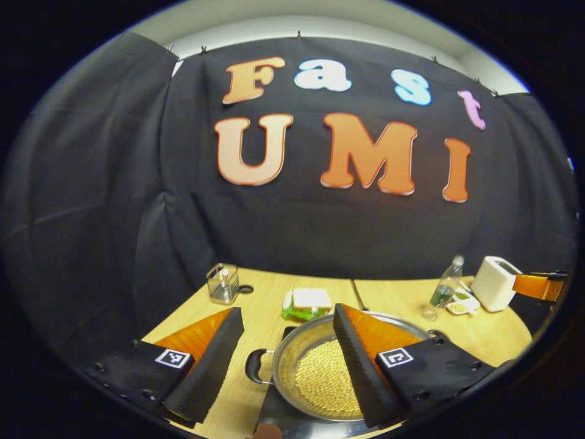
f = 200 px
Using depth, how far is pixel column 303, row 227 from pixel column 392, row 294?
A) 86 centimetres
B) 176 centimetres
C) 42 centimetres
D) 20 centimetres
C) 42 centimetres

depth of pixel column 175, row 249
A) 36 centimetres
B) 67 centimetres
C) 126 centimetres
B) 67 centimetres

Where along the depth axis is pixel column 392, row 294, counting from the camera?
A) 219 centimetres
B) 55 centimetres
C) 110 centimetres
B) 55 centimetres

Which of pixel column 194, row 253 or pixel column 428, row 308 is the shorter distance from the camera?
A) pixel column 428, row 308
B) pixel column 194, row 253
A) pixel column 428, row 308

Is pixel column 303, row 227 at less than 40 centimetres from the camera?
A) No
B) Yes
A) No

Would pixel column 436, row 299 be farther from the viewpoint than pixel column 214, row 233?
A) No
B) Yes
A) No

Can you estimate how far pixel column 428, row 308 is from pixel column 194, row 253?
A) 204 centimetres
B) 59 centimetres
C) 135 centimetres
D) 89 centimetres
D) 89 centimetres

